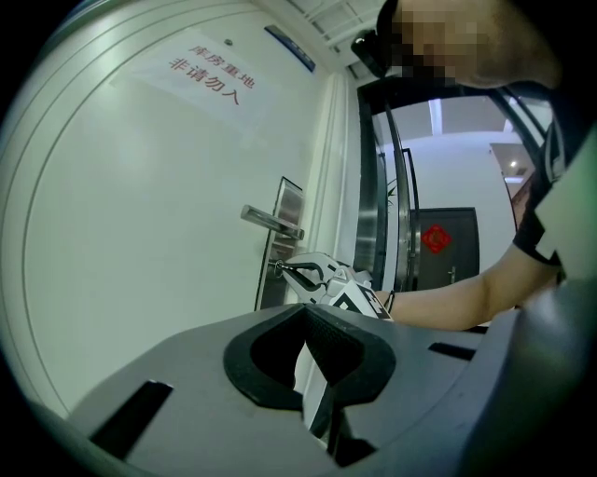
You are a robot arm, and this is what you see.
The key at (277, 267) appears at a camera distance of 299 mm.
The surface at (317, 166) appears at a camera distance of 385 mm.
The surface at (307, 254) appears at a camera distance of 252 mm.
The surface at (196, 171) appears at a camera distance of 183 mm.
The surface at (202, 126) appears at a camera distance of 177 mm.
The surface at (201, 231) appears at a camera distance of 197 mm.
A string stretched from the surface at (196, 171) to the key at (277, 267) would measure 237 mm.
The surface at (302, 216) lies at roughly 356 mm from the camera.
